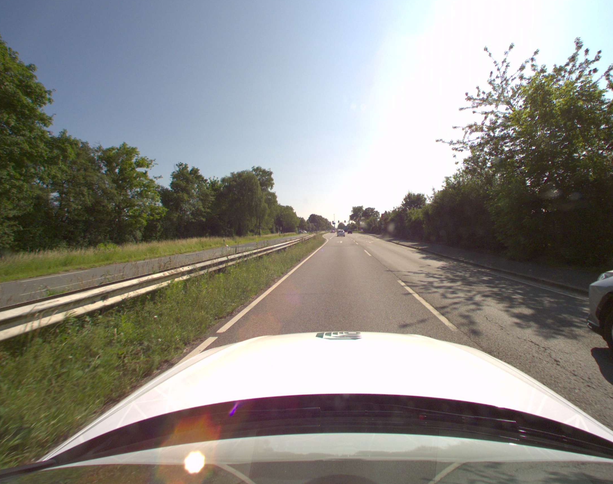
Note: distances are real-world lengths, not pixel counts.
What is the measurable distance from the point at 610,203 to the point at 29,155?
24.4m

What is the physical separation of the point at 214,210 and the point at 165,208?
9806 millimetres

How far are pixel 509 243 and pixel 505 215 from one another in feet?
4.60

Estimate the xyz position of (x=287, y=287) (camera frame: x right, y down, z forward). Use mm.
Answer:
(-451, 1220, 7606)

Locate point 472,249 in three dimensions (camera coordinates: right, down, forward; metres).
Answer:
(10.51, 0.45, 16.23)

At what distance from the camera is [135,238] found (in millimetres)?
37169

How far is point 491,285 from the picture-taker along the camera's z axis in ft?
23.2

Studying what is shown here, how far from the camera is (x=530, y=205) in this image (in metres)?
9.76

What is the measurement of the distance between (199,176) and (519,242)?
48.1 meters

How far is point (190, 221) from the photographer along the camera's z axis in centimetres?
4706

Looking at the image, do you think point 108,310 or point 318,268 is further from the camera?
point 318,268

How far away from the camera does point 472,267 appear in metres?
10.8

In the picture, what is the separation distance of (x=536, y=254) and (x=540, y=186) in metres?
2.98

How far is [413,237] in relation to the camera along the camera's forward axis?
107ft

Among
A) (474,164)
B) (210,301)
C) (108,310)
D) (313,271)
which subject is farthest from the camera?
(474,164)

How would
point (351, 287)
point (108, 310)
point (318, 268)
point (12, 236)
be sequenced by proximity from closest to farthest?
1. point (108, 310)
2. point (351, 287)
3. point (318, 268)
4. point (12, 236)

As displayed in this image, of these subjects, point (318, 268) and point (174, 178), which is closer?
point (318, 268)

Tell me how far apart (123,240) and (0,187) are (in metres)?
20.3

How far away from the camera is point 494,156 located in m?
12.5

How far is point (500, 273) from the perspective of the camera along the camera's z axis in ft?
30.4

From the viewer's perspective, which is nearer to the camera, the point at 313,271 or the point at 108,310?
the point at 108,310

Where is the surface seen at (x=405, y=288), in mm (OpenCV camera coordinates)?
(2563, 1169, 6767)

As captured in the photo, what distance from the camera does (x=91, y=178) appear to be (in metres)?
28.4
